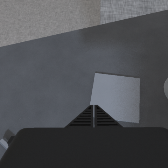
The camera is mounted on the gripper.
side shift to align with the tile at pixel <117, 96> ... Right 34mm.
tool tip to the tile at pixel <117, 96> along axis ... 82mm.
